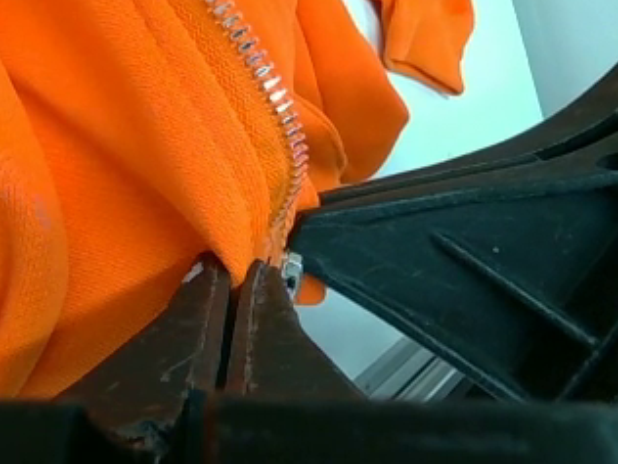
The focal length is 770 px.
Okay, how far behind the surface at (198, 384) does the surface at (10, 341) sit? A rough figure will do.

0.06 m.

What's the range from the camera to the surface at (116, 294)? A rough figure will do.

0.16 m.

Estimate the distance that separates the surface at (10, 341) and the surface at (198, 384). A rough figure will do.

0.08 m.

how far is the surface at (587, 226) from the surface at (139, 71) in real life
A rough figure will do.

0.11 m.

